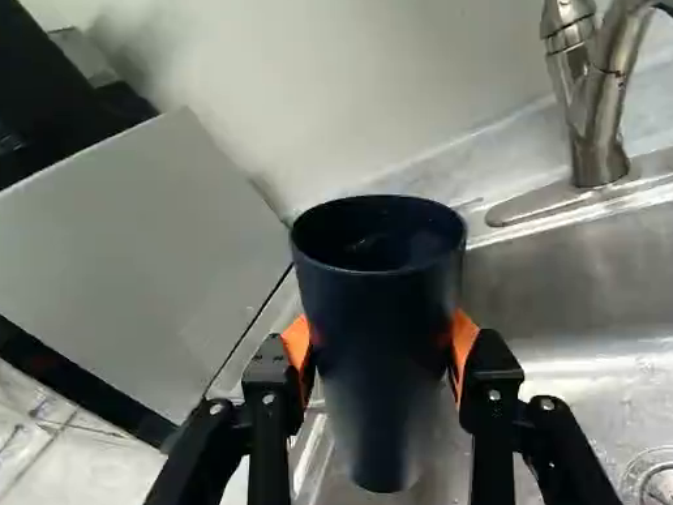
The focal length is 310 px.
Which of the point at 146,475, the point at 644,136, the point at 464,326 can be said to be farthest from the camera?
the point at 146,475

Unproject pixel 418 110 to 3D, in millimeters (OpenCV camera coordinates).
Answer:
(120, -208, 451)

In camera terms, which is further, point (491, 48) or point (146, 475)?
point (146, 475)

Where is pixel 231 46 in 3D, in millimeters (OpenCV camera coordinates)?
(-155, -310, 501)

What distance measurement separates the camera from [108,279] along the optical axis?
14.89 inches

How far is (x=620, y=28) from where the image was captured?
0.183m

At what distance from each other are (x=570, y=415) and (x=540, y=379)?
369 mm

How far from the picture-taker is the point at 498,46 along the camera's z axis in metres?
0.370

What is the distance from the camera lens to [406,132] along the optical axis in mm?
477

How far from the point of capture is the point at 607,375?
348 mm

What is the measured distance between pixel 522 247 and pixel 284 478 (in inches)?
14.18

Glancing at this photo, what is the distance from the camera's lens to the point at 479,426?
0.105m

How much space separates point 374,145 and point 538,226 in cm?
28.1

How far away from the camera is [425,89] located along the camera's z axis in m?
0.432

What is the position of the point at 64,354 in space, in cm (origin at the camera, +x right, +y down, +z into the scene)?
(-26.3, 10.0, 33.3)

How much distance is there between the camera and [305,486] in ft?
0.891

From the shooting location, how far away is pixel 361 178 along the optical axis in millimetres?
547

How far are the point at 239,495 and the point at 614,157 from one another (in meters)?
0.499

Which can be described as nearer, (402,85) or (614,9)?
(614,9)

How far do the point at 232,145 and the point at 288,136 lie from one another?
4.81 inches

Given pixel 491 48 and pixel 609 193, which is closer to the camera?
pixel 609 193

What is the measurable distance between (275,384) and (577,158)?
0.368 meters

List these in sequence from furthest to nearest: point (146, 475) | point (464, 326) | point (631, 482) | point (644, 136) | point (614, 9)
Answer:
point (146, 475) > point (644, 136) > point (631, 482) > point (614, 9) > point (464, 326)
